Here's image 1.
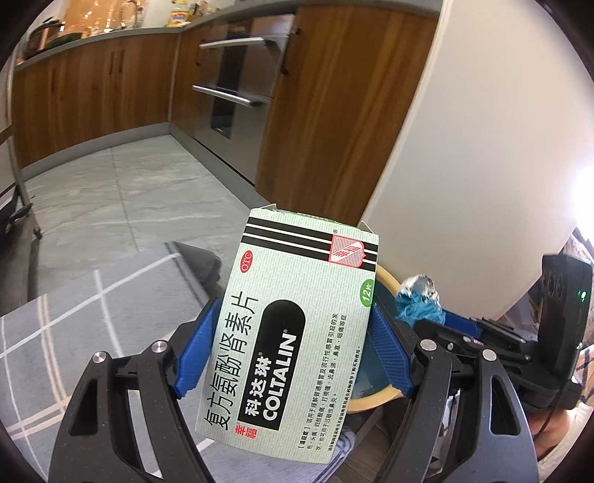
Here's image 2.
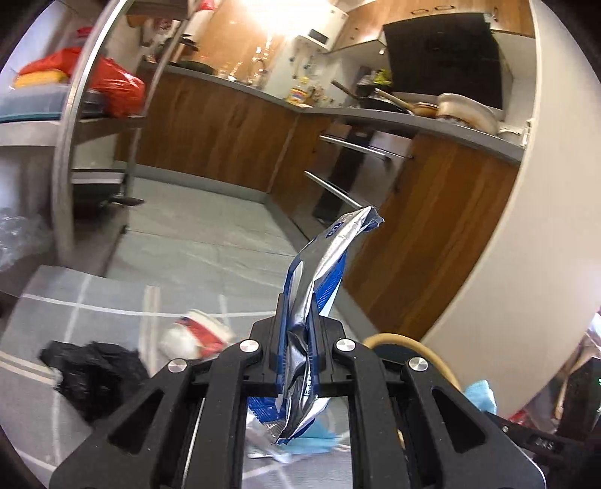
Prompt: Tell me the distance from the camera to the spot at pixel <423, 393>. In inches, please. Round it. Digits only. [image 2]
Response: 2

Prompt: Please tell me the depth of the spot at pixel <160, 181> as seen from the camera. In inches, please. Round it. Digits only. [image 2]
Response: 53

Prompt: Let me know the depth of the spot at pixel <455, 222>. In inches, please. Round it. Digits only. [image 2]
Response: 20

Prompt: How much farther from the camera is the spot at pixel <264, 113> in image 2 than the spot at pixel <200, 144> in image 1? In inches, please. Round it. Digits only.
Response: 15

